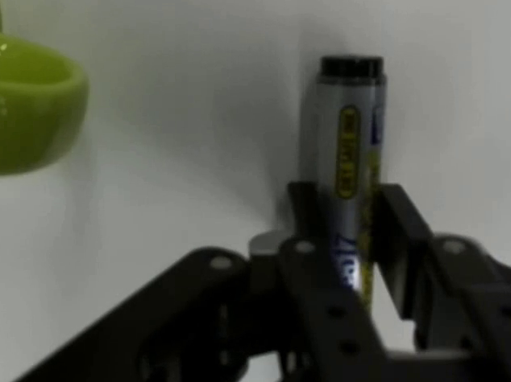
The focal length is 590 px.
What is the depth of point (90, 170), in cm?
17.7
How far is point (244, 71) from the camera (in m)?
0.17
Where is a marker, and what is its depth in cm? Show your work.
Position in the image: (352, 79)
Edges: (318, 178), (379, 182)
Span in the image = sqrt((379 - 318)**2 + (182 - 178)**2) = 61 px
Physical span ~ 1.6 cm
Distance from the camera = focal length * physical span / span in the image = 590 * 1.6 / 61 = 15.5 cm
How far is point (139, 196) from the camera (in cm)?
17.9
